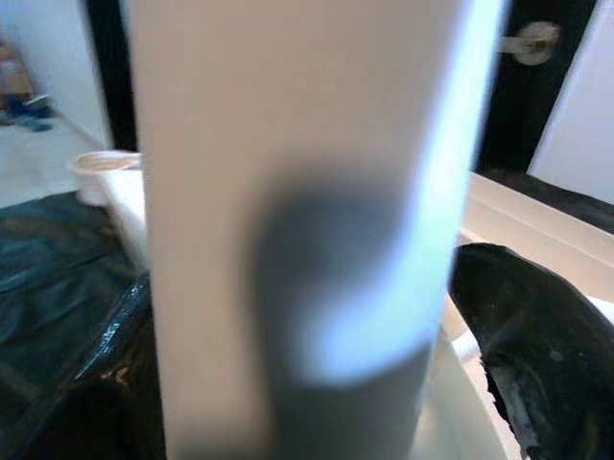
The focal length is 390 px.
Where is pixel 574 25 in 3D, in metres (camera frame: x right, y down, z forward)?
(0.330, -0.249, 0.481)

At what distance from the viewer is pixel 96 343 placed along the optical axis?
2.56 inches

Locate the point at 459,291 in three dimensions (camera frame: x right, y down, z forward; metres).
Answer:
(0.034, 0.015, 0.087)

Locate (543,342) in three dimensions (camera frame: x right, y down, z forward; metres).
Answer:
(0.039, 0.019, 0.064)

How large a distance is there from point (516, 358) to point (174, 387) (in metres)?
0.06

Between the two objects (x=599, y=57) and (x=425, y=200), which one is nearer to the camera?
(x=425, y=200)

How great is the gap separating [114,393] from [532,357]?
2.74 inches

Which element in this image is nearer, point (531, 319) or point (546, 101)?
point (531, 319)

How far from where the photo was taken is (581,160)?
0.50 meters

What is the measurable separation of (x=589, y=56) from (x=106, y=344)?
613 mm

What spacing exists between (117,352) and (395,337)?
4.5 cm

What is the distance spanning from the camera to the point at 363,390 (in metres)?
0.06

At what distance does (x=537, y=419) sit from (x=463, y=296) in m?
0.03

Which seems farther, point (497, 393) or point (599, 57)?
point (599, 57)

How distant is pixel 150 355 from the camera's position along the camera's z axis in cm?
6.5

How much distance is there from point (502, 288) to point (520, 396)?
1.9 cm

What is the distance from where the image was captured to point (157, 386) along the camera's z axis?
0.07m

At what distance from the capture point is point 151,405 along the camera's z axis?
0.220 feet

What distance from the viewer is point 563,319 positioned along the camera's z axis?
0.06 metres

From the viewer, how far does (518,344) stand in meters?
0.07

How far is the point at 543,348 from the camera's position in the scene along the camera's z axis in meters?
0.06
